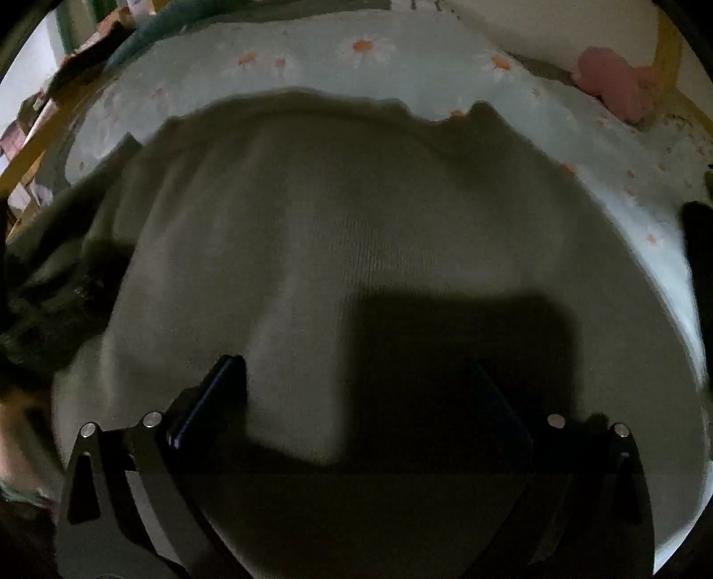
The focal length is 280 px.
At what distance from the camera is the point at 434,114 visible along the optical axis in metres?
0.225

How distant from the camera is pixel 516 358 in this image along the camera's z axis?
107mm

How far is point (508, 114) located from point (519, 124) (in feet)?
0.053

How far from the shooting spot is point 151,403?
0.333 feet

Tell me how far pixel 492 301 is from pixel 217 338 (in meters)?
0.127

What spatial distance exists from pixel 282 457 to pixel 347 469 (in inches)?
1.03

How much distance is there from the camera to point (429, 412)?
0.101m

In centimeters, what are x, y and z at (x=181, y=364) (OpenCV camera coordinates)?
(-8.4, 3.5, 11.1)

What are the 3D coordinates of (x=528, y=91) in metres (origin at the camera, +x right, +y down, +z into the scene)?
(0.187, -0.216, 0.192)

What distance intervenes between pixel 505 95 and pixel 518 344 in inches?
10.19

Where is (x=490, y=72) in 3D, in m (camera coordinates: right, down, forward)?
(0.139, -0.223, 0.188)

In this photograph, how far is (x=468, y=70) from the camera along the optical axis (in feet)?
0.626

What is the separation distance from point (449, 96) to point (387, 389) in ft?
0.878

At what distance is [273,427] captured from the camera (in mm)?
97

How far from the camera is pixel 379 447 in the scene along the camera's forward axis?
96mm

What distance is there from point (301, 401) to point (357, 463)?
34 millimetres

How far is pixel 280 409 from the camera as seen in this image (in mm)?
100

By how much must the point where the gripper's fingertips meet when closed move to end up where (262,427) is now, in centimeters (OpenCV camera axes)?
(-3.8, 1.8, -3.2)

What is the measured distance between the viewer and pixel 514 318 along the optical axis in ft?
0.374
